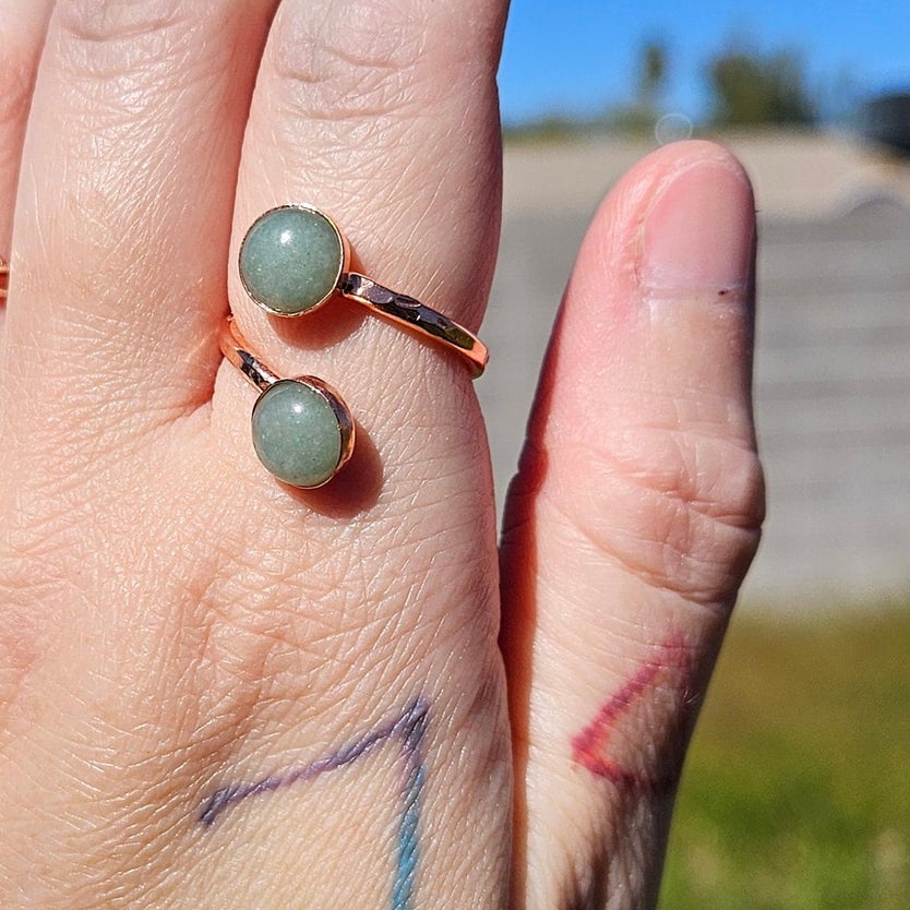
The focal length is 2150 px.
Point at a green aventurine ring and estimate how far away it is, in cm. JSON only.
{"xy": [332, 274], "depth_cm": 17.7}
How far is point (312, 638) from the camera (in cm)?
17.6
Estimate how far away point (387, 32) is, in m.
0.183
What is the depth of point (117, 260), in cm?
18.5
